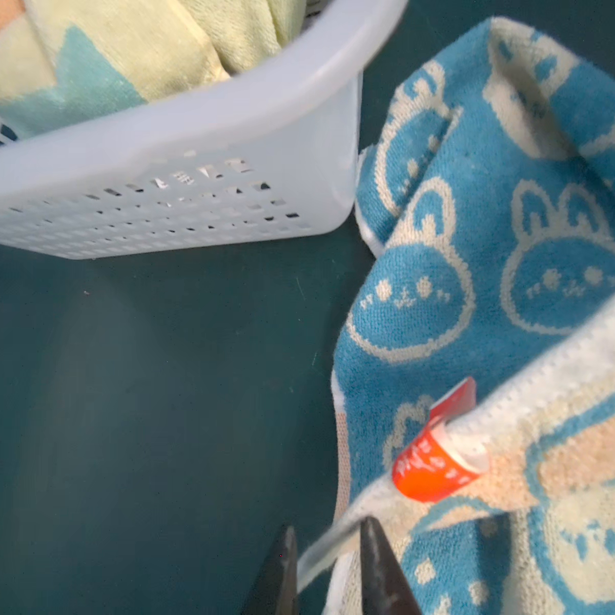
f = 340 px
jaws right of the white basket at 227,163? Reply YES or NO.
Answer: YES
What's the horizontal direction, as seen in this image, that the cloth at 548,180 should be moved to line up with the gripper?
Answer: Left
